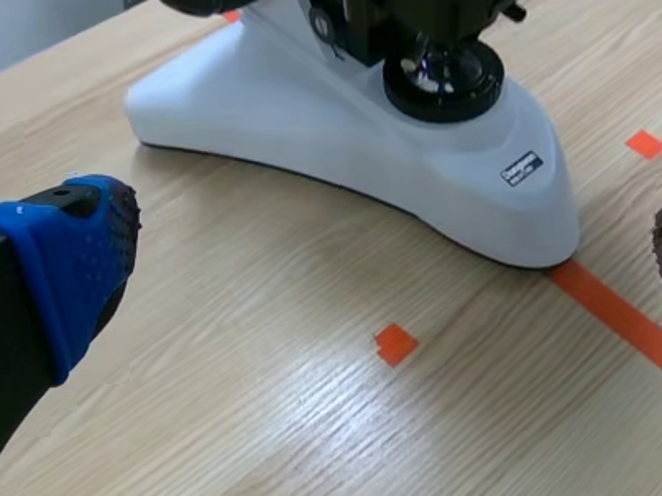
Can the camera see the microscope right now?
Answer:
yes
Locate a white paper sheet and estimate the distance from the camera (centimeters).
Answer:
There isn't a white paper sheet in this view.
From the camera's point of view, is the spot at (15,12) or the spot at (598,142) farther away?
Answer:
the spot at (15,12)
